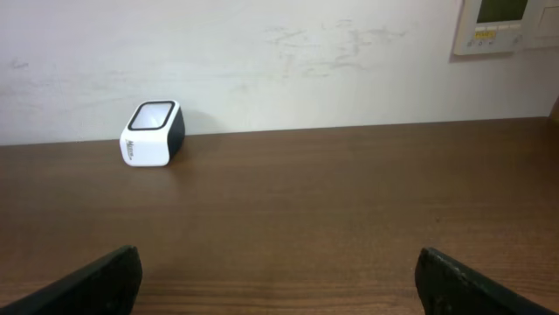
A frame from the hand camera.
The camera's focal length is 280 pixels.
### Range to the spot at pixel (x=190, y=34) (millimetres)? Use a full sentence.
From where the picture was taken, the spot at pixel (x=190, y=34) is about 546mm away.

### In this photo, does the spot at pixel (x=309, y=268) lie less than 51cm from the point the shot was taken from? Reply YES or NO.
YES

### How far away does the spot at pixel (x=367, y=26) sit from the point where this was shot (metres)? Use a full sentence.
The camera sees the spot at pixel (x=367, y=26) at a depth of 0.537m.

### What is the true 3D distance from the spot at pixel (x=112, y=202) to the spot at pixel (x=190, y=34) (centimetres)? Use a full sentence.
The spot at pixel (x=190, y=34) lies at a distance from the spot at pixel (x=112, y=202) of about 33.8cm.

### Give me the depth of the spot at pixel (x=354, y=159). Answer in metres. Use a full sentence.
Seen from the camera, the spot at pixel (x=354, y=159) lies at a depth of 0.500m.

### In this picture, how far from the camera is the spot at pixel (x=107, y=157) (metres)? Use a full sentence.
From the viewpoint of this photo, the spot at pixel (x=107, y=157) is 0.568m away.

